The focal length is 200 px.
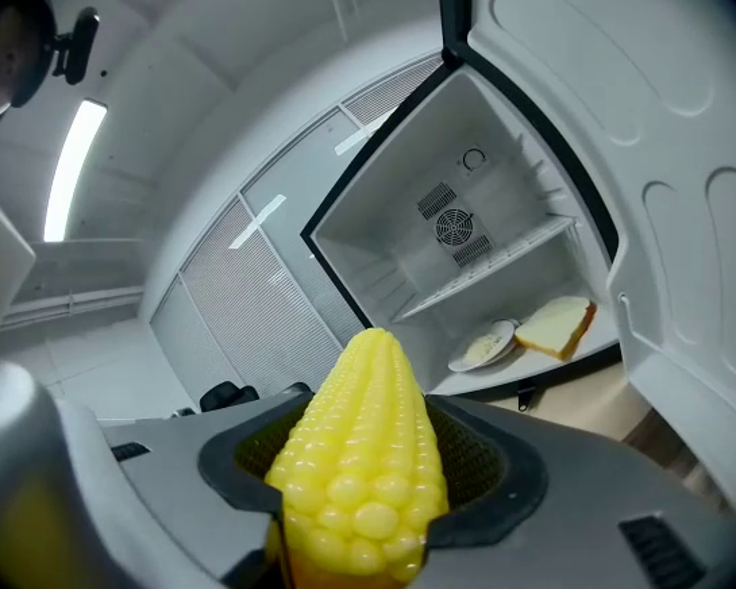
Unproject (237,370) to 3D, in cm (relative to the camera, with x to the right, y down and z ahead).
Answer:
(-126.6, 73.5, 170.6)

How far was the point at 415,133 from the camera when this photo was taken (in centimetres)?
24.7

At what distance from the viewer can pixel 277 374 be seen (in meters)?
1.64

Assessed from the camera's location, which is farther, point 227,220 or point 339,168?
point 227,220

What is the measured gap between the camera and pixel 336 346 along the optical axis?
1507 mm

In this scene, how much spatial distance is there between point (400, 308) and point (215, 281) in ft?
6.23

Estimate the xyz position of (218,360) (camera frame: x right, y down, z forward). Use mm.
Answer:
(-1512, 657, 1735)

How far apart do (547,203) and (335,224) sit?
0.38 metres

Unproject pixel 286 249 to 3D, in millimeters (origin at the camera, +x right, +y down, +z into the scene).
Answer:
(-618, -346, 1479)

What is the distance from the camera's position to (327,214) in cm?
34.6

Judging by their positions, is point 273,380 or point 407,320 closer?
point 407,320

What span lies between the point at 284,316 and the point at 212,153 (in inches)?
70.34

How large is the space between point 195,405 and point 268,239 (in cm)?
235.3

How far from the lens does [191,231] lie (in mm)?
1617

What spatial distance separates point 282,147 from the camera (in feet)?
4.50

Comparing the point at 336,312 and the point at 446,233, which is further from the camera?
the point at 336,312

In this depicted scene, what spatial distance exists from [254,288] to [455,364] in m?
1.64

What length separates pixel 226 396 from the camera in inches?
49.28

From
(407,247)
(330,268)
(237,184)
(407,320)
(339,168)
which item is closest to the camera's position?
(330,268)

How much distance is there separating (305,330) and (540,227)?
1526mm

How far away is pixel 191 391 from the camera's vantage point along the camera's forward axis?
6.236 ft

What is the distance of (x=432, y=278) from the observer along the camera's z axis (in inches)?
19.76

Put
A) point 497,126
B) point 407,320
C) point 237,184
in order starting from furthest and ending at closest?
point 237,184
point 407,320
point 497,126
